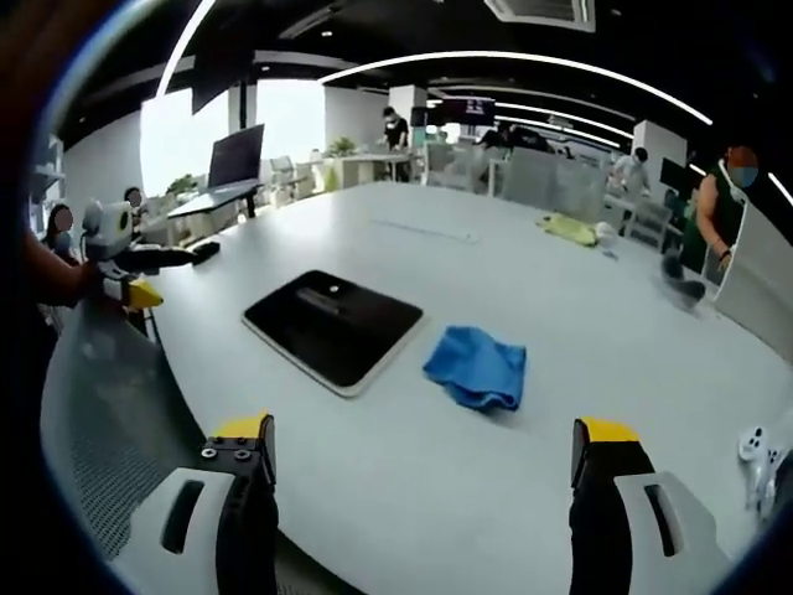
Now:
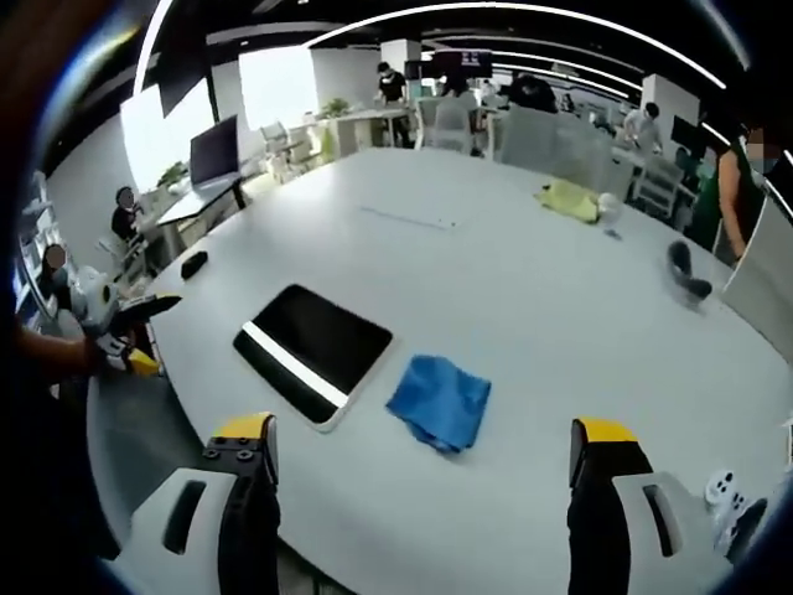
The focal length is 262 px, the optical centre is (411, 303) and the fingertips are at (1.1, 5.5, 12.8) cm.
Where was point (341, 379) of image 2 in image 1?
[370, 347]
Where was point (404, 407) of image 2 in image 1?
[442, 369]
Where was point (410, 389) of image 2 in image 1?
[447, 352]
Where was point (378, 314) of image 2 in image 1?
[405, 297]
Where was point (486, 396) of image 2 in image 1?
[523, 360]
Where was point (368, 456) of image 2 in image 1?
[403, 421]
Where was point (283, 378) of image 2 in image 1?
[302, 346]
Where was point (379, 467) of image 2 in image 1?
[417, 432]
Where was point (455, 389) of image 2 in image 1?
[494, 352]
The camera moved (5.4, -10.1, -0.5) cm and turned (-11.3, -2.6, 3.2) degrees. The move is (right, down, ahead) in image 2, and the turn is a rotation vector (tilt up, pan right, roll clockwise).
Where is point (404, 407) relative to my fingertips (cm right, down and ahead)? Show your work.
Match in image 1: (442, 369)
Lens distortion: small
With the camera's turn undone = (442, 369) rotated by (11.3, 2.6, -3.2) degrees = (455, 314)
Shift in y = 314 - 407 = -93 px
Pixels from centre = 314 - 303 = 11 px
Depth = (focal length * move down - pixels from centre * move ahead) / shift = (262 * (-10.1) - 11 * (-0.5)) / (-93) = (-2646.2 - (-5.5)) / (-93) = -2640.7 / (-93) = 28.4 cm
Right of the camera: about -0.8 cm
Down from the camera: about 11.9 cm
From the fingertips = (right, down, depth) - fingertips = (-0.8, 11.9, 28.4) - (1.1, 5.5, 12.8) = (-1.9, 6.4, 15.6) cm
Would closing now pinch that exact spot? no
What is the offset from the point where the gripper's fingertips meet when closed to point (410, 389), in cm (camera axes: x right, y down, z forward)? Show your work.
Match in image 1: (447, 352)
Lens distortion: small
With the camera's turn undone = (447, 352) rotated by (11.3, 2.6, -3.2) degrees = (460, 298)
Shift in y = 298 - 389 = -91 px
Pixels from centre = 298 - 303 = -5 px
Depth = (focal length * move down - pixels from centre * move ahead) / shift = (262 * (-10.1) - (-5) * (-0.5)) / (-91) = (-2646.2 - 2.5) / (-91) = -2648.7 / (-91) = 29.1 cm
Right of the camera: about -0.1 cm
Down from the camera: about 10.0 cm
From the fingertips = (right, down, depth) - fingertips = (-0.1, 10.0, 29.1) - (1.1, 5.5, 12.8) = (-1.2, 4.5, 16.3) cm
Would closing now pinch that exact spot? no
